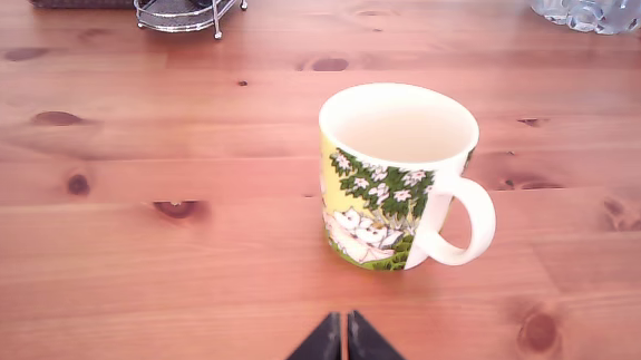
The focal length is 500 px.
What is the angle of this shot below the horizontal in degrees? 38 deg.
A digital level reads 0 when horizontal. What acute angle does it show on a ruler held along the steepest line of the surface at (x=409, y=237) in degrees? 81 deg.
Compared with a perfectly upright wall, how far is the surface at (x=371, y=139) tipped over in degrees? 16 deg.
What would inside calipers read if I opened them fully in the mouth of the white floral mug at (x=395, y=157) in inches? 3.4 inches.
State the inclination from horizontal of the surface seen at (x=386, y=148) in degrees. 76 deg.
